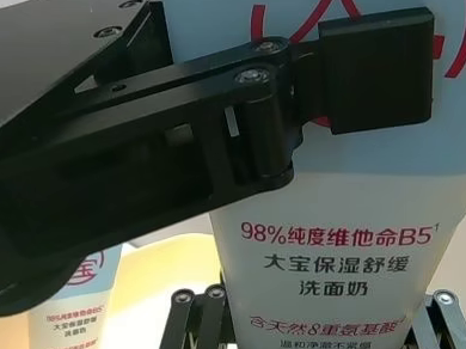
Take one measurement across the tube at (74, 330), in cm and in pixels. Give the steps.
True size ≈ 5.4 cm
Endpoints: (29, 321), (101, 336)
Size in pixels = √((101 − 29)² + (336 − 321)²) = 74 px
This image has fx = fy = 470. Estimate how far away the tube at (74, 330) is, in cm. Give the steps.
Depth = focal length × true size ÷ size in pixels = 470 × 5.4 ÷ 74 = 34.3 cm
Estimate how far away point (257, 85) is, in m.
0.068
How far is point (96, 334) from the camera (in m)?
0.373
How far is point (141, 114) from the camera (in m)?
0.068
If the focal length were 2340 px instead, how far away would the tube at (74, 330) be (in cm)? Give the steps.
Depth = focal length × true size ÷ size in pixels = 2340 × 5.4 ÷ 74 = 170.8 cm
